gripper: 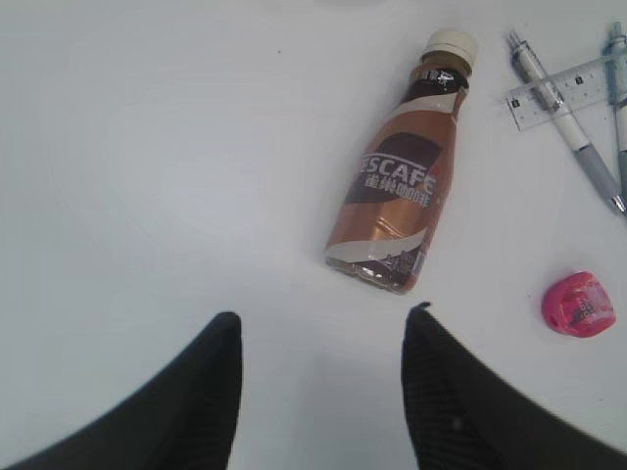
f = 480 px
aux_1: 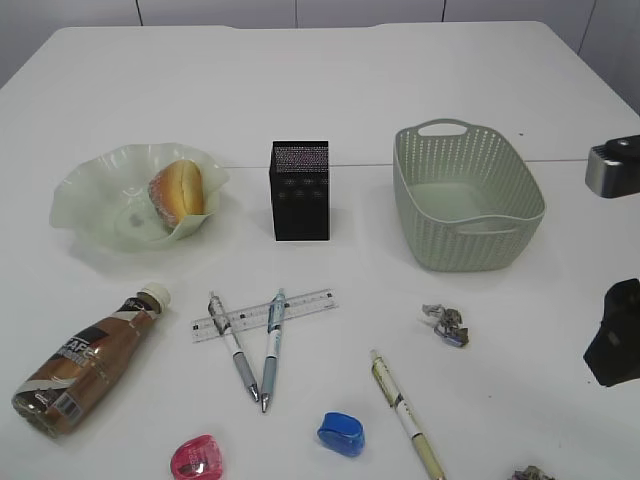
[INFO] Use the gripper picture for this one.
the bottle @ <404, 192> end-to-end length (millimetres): 165
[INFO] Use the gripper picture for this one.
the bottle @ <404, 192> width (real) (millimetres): 53
